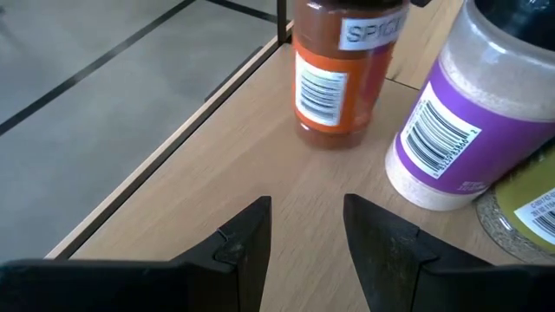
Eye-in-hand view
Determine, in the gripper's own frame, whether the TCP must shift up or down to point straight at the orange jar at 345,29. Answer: You'd move up.
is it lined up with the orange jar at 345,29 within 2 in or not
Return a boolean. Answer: false
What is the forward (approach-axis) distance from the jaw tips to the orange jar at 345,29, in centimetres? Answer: Something like 1.8 cm.
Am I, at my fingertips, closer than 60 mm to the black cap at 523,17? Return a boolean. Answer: false
